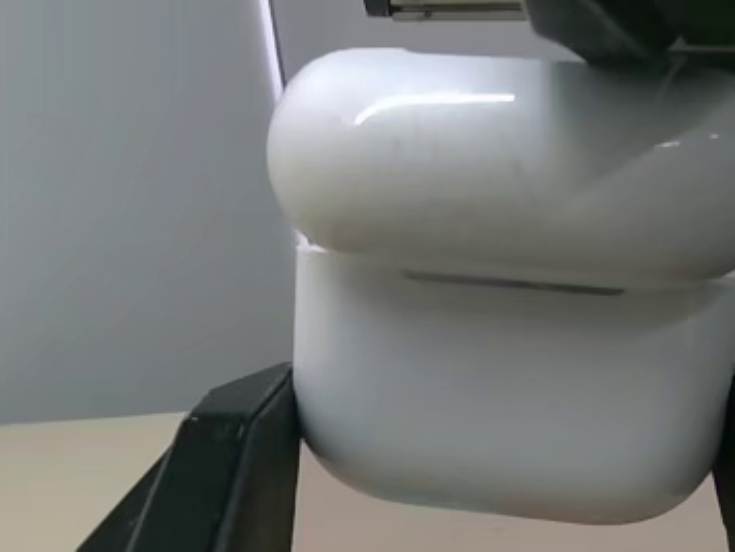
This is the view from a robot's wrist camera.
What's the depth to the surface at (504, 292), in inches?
The depth of the surface at (504, 292) is 3.2 in.
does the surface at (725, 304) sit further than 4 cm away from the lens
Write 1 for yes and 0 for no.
1
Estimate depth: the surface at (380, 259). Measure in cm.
Along the camera's viewing axis, the surface at (380, 259) is 8.2 cm out.
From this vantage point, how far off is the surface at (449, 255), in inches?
From the lens, the surface at (449, 255) is about 3.1 in away.
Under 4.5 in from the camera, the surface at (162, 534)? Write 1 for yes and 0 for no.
1
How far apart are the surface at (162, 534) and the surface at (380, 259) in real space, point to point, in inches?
The vector from the surface at (162, 534) to the surface at (380, 259) has a length of 1.3 in.
